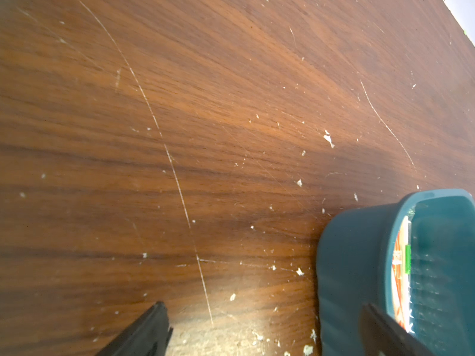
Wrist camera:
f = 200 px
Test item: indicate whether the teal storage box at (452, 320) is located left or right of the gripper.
Right.

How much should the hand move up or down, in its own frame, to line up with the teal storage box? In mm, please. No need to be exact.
Down by 113mm.

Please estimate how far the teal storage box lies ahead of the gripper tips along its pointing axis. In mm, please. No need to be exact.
63mm.

